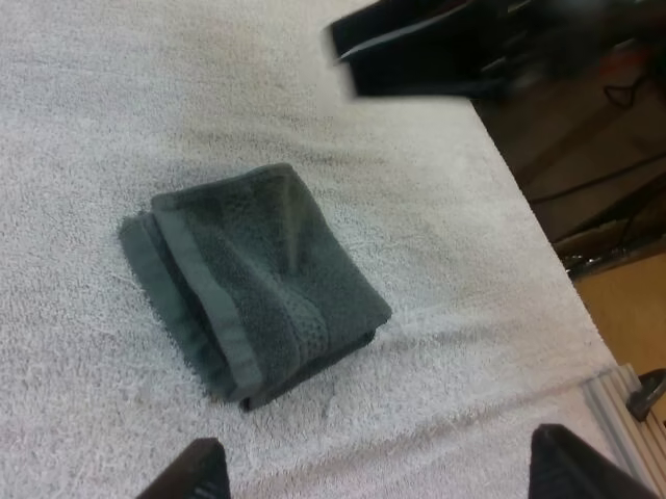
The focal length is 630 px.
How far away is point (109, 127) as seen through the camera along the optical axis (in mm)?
355

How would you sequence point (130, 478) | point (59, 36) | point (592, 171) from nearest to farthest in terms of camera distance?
1. point (130, 478)
2. point (59, 36)
3. point (592, 171)

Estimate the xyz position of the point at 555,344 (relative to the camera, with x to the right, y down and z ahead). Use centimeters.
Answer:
(16.7, 6.7, 50.7)

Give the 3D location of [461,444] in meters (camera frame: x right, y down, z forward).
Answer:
(0.072, 0.115, 0.397)

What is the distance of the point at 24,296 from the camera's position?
285mm

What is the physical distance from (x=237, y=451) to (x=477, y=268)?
254 millimetres

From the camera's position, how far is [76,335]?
292mm

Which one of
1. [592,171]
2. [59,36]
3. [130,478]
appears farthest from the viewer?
[592,171]

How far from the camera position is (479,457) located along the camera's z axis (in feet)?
1.32

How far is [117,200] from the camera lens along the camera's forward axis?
13.34 inches

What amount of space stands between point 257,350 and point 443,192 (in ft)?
0.82

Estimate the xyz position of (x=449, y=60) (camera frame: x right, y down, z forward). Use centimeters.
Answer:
(4.0, -7.8, 24.8)

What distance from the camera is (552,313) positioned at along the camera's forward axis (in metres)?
0.52

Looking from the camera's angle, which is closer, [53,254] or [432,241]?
[53,254]

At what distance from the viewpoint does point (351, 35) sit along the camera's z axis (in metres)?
0.25

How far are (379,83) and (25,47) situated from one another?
0.21 m

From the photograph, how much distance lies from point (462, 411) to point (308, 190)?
17.3 cm

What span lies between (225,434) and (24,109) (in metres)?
0.19

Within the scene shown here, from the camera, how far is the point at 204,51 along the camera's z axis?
1.381 feet

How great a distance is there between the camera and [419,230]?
0.47m

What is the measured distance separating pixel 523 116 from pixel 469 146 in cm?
46.3

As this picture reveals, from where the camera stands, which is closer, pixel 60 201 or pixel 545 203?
pixel 60 201

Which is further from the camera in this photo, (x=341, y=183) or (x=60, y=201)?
(x=341, y=183)
